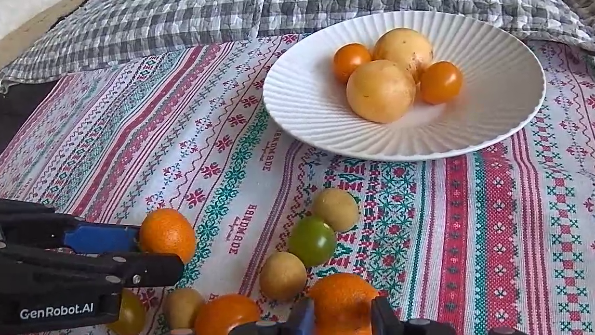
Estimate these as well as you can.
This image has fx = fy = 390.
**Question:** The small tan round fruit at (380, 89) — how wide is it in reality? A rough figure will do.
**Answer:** I'd put it at 5 centimetres.

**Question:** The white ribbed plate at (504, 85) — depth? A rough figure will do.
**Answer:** The camera is 26 centimetres from the white ribbed plate at (504, 85).

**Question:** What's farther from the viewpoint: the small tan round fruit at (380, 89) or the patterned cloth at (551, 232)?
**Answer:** The small tan round fruit is further.

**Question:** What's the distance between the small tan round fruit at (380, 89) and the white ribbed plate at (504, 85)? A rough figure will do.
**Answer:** Approximately 9 centimetres.

